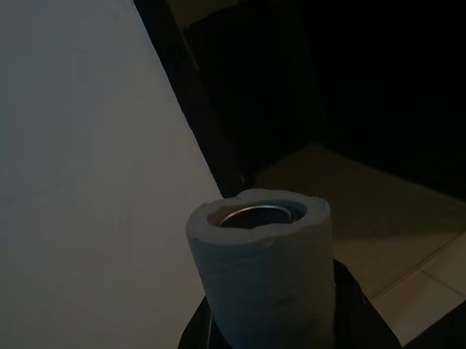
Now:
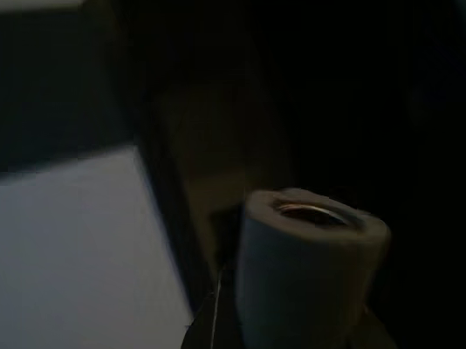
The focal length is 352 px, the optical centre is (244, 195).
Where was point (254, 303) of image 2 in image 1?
on the gripper
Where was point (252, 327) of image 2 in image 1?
on the gripper
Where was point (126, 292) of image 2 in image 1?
[8, 12]
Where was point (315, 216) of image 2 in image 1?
on the gripper
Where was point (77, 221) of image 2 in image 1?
out of view
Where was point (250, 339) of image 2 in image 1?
on the gripper
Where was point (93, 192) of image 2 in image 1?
out of view
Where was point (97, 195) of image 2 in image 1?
out of view
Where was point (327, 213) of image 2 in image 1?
on the gripper
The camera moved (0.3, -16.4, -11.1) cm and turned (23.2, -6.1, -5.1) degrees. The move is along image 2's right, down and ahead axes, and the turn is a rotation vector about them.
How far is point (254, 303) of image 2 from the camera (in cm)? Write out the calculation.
In image 1: it moves with the camera, so can't triangulate
Estimated depth ≈ 6.5 cm
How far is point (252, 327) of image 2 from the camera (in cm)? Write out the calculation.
In image 1: it moves with the camera, so can't triangulate
Estimated depth ≈ 6.5 cm
